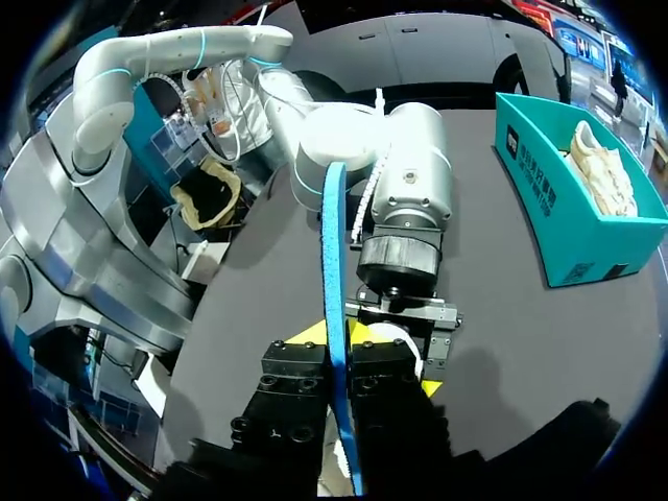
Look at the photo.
Prompt: does the camera sit more than 3000 millimeters from pixel [469, 72]
Response: Nope

Prompt: What's the range from the camera to pixel [444, 71]?
Response: ~1535 millimeters

Prompt: Need to know if pixel [406, 291] is further from the camera than pixel [267, 366].
Response: Yep

